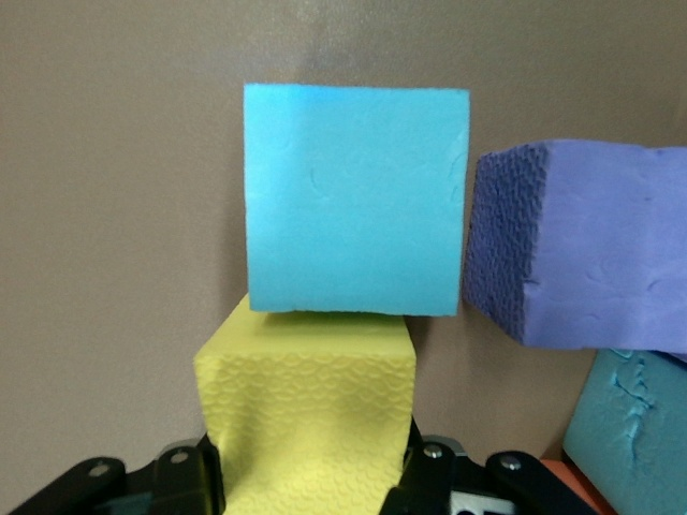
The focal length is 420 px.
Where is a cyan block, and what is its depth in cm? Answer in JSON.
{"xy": [356, 168], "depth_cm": 10.8}
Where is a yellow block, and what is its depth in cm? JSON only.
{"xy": [306, 392], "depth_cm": 11.1}
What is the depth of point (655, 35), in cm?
15.9
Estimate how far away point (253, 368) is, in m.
0.11
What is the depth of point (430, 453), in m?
0.11
